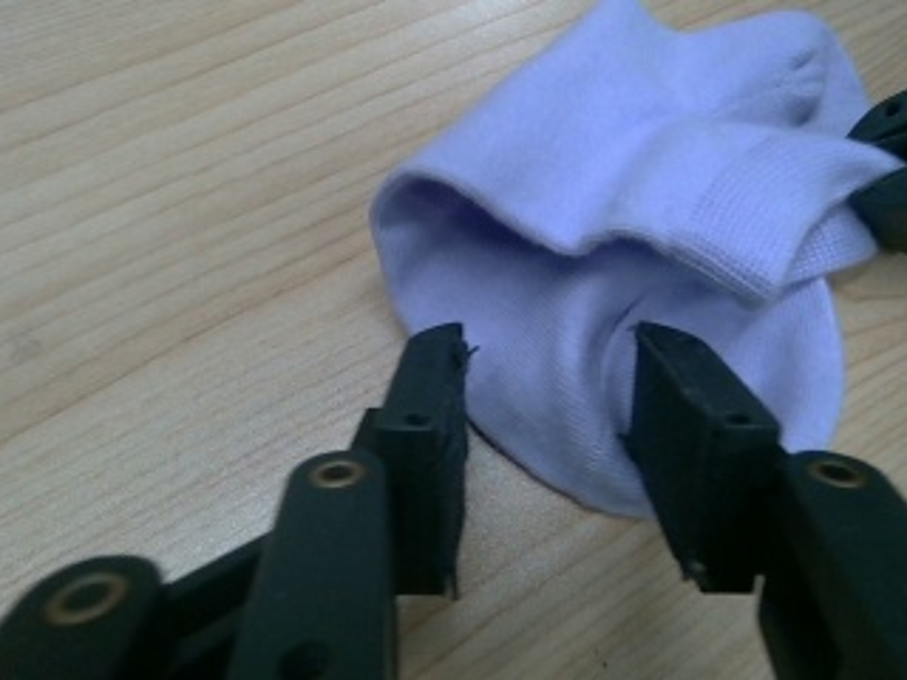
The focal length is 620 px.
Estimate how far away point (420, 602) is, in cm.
10.1
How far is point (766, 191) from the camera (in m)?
0.106
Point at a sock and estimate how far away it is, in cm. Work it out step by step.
Position in the image: (624, 284)
Edges: (523, 69), (828, 442)
Span in the image = √((828 − 523)² + (442 − 69)²) = 482 px
Real span ≈ 8.5 cm
Depth = focal length × real span ÷ span in the image = 620 × 8.5 ÷ 482 = 10.9 cm
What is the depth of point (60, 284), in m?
0.121
